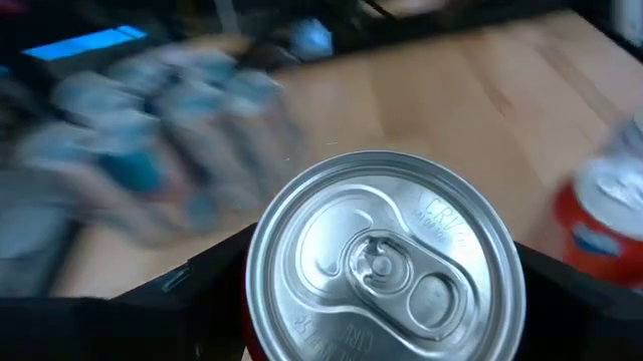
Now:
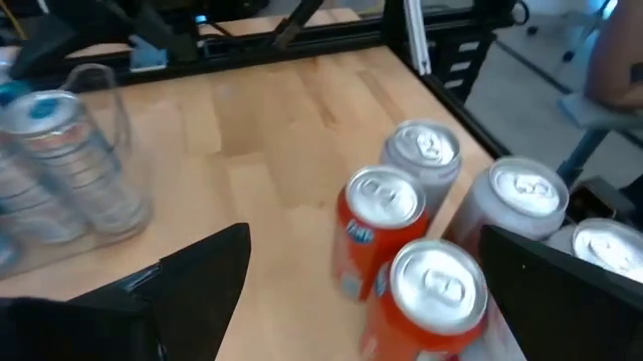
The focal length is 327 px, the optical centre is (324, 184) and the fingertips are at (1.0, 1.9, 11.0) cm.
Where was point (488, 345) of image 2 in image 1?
out of view
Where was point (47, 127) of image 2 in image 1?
[248, 105]
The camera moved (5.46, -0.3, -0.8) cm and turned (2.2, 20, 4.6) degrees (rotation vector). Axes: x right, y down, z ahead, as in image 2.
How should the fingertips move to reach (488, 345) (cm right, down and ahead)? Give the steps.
In image 1: out of view, so can't triangulate
Estimated depth ≈ 18.1 cm
Right of the camera ≈ 9.2 cm
Down from the camera ≈ 9.1 cm
Offset = (right, down, depth) - fingertips = (9.2, 9.1, 18.1) - (1.0, 1.9, 11.0) = (8.2, 7.2, 7.1) cm
If I closed now, would that point be between the fingertips? no
